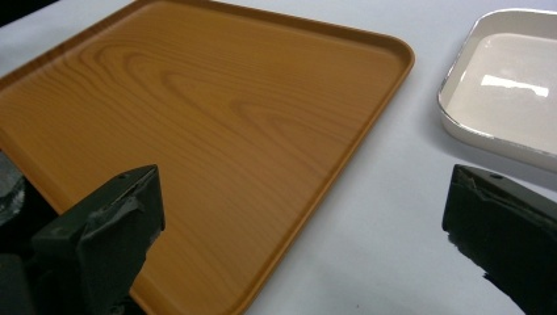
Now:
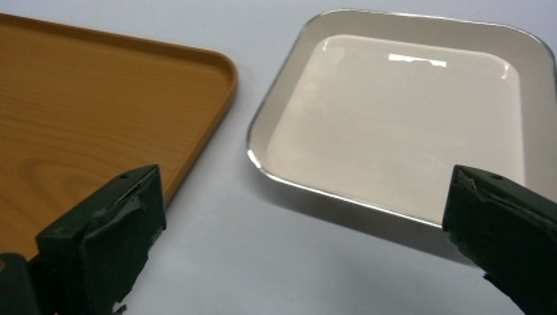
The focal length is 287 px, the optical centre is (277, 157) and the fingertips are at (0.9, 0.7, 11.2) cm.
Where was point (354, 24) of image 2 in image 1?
[519, 23]
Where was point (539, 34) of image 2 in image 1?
out of view
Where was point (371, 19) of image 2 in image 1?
[535, 18]
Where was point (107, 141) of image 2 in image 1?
[297, 94]
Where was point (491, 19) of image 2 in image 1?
out of view
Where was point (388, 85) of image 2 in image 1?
out of view
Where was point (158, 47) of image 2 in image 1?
[335, 30]
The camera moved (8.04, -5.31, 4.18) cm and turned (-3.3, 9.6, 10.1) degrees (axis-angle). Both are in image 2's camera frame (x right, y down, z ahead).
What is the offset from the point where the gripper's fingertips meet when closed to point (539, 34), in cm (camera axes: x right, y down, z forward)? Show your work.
Match in image 1: out of view, so can't triangulate
Depth ~ 20.3 cm
Right of the camera = (x - centre x) * depth / focal length = (539 - 277) * 20.3 / 287 = 18.5 cm
Down from the camera = (y - centre y) * depth / focal length = (34 - 157) * 20.3 / 287 = -8.7 cm
Offset = (right, down, depth) - fingertips = (18.5, -8.7, 20.3) - (0.9, 0.7, 11.2) = (17.6, -9.4, 9.1) cm
Between the fingers? no
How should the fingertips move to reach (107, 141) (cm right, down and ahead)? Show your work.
Match in image 1: (297, 94)
Lens distortion: small
With the camera's turn undone = (297, 94) rotated by (3.3, -9.6, -10.1) degrees = (236, 78)
Shift in x = 236 - 107 = 129 px
Pixels from centre = 236 - 277 = -41 px
Depth = (focal length * move right - pixels from centre * move ahead) / shift = (287 * 8.04 - (-41) * 4.18) / 129 = (2307.48 - (-171.38)) / 129 = 2478.86 / 129 = 19.2 cm
Right of the camera ~ -11.6 cm
Down from the camera ~ -1.1 cm
Offset = (right, down, depth) - fingertips = (-11.6, -1.1, 19.2) - (0.9, 0.7, 11.2) = (-12.5, -1.8, 8.0) cm
Between the fingers? no
